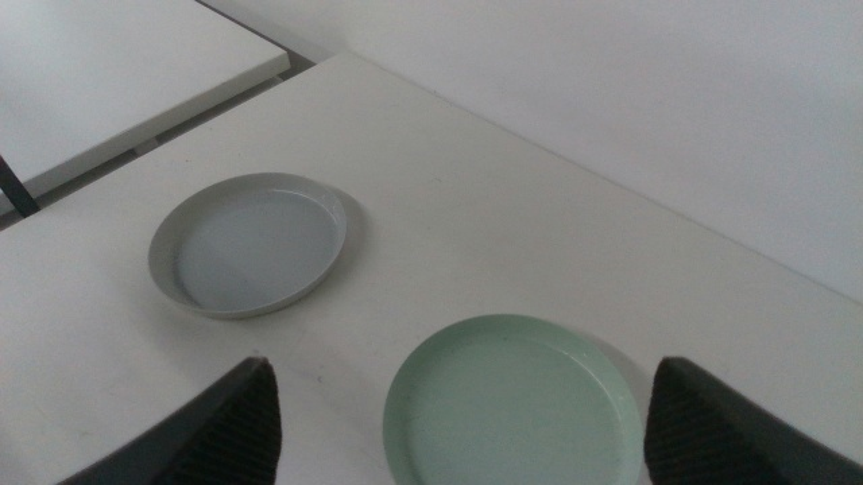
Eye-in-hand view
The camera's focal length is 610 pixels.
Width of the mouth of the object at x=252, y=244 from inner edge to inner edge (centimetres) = 17.4 cm
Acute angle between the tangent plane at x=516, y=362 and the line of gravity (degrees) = 89 degrees
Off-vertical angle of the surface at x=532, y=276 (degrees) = 90 degrees
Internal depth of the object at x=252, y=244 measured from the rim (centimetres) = 1.5 cm
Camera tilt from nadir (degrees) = 43 degrees
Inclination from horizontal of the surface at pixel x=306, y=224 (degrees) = 1 degree
